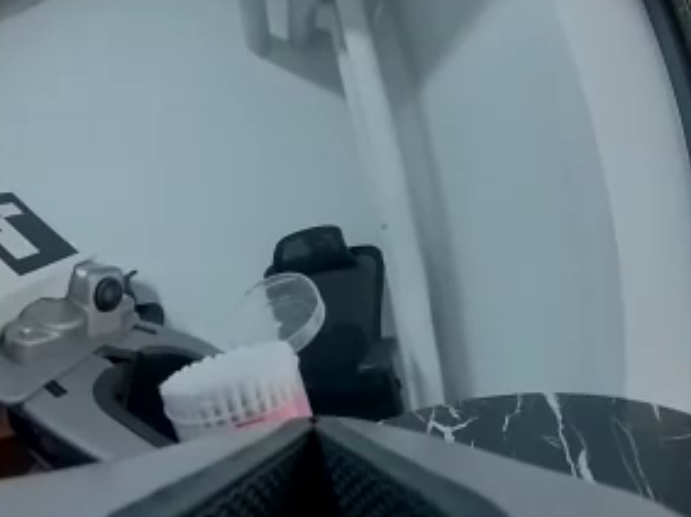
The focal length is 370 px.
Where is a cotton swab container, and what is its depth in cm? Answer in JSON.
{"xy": [242, 388], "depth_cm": 12.0}
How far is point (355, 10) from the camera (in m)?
1.073
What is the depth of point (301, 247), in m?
1.396
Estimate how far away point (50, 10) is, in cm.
147.1
